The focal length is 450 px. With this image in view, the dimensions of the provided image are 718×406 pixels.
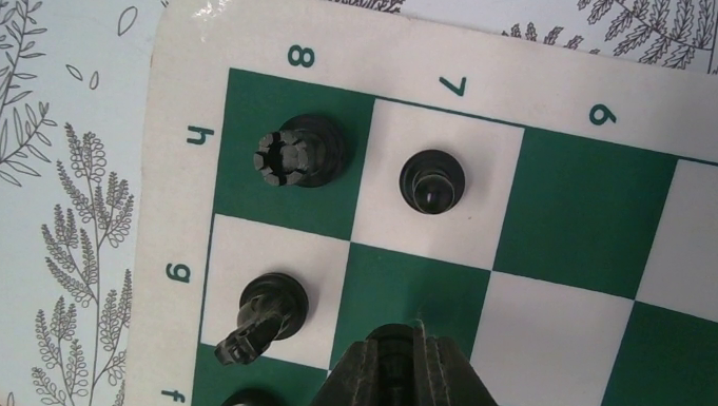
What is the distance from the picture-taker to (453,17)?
106mm

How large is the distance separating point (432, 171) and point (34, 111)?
0.107m

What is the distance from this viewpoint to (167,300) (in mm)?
128

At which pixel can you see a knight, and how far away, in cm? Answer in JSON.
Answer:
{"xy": [263, 311], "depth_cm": 10.6}

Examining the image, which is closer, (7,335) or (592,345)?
(592,345)

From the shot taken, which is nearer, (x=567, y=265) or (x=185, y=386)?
(x=567, y=265)

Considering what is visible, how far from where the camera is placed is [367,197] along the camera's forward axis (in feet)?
0.378

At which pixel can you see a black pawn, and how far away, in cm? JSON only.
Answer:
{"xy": [394, 353], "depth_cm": 9.1}

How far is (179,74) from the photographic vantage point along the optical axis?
0.117 metres

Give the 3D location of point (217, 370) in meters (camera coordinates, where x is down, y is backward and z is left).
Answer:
(0.047, -0.130, 0.039)

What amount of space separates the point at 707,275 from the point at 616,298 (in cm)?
2.2

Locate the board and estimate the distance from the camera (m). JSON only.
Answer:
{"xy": [579, 200], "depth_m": 0.107}

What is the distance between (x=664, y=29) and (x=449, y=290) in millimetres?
81

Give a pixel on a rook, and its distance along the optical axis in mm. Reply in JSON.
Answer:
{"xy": [303, 150], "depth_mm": 90}

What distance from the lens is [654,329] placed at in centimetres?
10.9

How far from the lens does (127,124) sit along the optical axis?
0.403ft

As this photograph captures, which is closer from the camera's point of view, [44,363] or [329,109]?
[329,109]

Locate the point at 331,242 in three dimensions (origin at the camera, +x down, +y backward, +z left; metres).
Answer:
(0.010, -0.119, 0.007)

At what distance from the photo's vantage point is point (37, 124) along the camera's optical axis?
12.6cm

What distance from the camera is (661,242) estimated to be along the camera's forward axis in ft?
0.345

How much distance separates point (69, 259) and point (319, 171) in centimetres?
8.1
